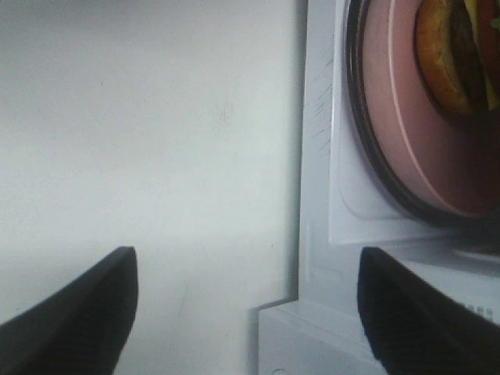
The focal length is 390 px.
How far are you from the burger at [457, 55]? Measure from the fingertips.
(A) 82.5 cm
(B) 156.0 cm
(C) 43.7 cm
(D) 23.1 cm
(D) 23.1 cm
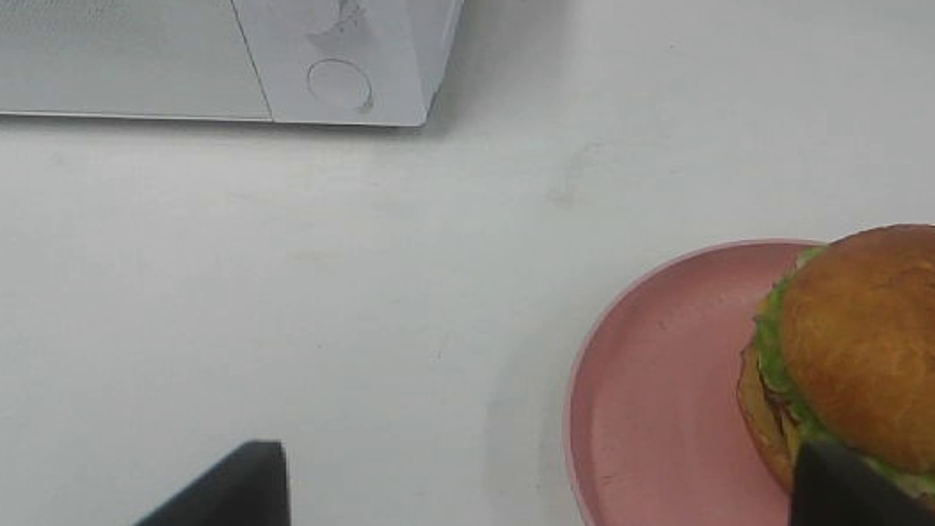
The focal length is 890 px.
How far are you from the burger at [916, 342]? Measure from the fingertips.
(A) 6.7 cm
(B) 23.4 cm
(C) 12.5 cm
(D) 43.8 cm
(B) 23.4 cm
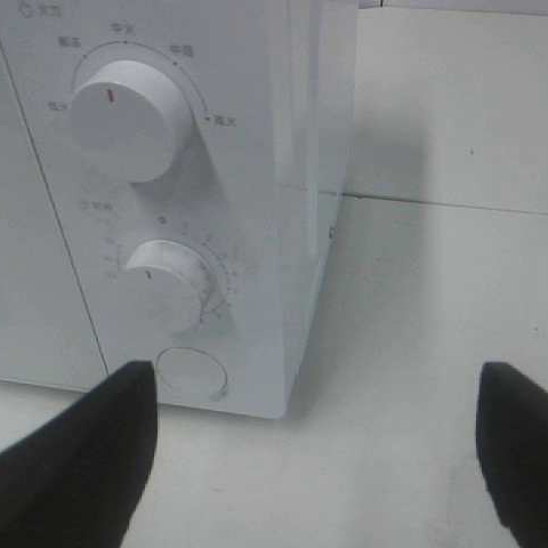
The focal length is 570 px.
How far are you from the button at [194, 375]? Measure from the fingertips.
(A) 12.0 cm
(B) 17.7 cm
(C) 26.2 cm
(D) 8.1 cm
(B) 17.7 cm
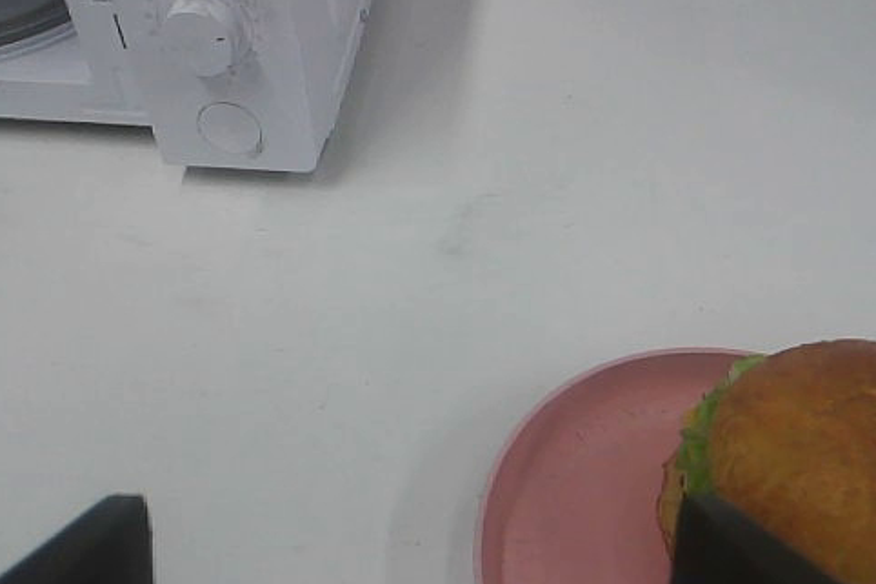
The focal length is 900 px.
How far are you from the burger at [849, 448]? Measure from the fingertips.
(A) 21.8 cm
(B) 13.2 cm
(A) 21.8 cm
